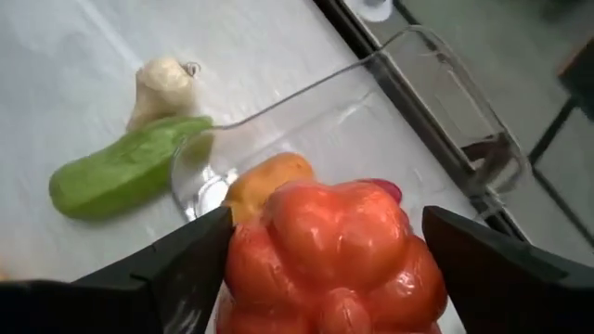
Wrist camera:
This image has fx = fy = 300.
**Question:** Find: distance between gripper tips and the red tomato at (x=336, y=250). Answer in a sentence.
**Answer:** It measures 3.0 cm.

